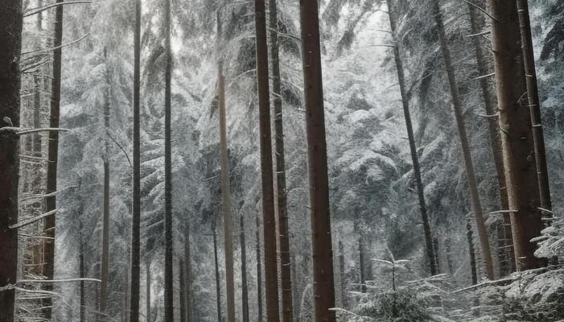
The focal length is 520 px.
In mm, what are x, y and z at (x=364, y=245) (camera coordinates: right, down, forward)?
(3860, 4558, 29792)

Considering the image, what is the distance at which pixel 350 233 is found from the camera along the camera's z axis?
27748mm

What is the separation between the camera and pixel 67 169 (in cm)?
1915

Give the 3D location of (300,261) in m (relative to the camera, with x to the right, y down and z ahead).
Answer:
(0.66, 5.14, 27.61)

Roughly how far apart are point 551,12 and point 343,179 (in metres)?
8.80

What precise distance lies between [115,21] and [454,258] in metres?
24.7

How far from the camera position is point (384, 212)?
984 inches

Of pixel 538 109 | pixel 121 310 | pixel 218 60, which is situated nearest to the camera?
pixel 538 109

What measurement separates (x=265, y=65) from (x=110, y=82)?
25.2 feet

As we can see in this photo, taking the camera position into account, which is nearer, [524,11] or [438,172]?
[524,11]

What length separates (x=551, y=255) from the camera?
5.09 metres

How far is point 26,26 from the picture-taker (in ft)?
47.1

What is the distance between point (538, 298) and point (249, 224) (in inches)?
917

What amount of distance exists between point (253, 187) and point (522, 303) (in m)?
16.4

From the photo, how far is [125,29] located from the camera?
55.0 feet

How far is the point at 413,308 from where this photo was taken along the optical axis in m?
5.71

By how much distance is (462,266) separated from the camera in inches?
1277

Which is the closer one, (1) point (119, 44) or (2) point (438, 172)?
(1) point (119, 44)

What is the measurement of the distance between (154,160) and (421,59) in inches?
450

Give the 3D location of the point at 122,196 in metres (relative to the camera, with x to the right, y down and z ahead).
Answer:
(-6.81, 1.48, 21.54)

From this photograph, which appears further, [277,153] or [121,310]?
[121,310]

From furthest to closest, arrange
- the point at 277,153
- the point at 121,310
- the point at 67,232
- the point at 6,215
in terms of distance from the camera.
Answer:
the point at 121,310 → the point at 67,232 → the point at 277,153 → the point at 6,215

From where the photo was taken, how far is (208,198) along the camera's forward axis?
24.2m
